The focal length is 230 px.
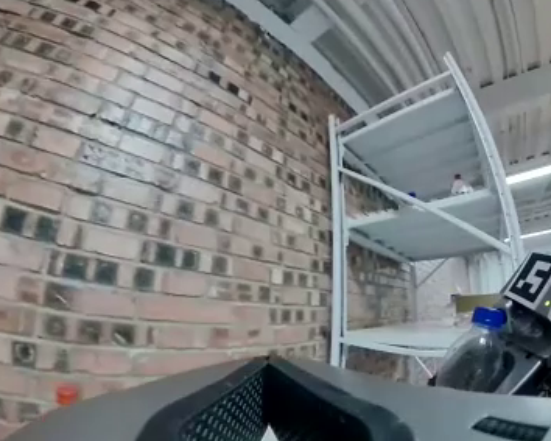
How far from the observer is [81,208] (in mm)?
404

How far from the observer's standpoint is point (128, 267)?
1.461 feet

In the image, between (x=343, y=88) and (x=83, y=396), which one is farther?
(x=343, y=88)

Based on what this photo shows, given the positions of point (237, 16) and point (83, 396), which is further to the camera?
point (237, 16)

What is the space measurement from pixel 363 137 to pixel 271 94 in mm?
463

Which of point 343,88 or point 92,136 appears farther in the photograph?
point 343,88

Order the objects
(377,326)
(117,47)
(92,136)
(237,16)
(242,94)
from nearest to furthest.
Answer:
(92,136)
(117,47)
(242,94)
(237,16)
(377,326)

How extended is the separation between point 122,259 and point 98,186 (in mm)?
168

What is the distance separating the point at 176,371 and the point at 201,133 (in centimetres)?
63.0

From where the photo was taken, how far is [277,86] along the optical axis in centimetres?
95.8

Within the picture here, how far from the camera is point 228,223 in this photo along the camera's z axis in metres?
0.64

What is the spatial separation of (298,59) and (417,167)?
0.89m

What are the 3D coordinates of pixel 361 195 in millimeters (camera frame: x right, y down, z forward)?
(476, -140, 1257)

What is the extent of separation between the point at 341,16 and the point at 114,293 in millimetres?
1628

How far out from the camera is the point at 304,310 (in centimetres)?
76.3

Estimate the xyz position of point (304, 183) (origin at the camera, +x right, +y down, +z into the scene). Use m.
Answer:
(0.113, -0.148, 0.919)

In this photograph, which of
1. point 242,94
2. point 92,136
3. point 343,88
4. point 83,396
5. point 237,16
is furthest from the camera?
point 343,88

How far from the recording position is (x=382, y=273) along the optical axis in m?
1.24

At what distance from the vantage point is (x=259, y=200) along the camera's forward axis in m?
0.74

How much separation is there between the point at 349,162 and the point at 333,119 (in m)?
0.24

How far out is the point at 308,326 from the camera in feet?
2.51

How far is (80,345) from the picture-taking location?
340 mm

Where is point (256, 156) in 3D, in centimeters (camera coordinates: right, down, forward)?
(-6.5, -21.5, 77.5)
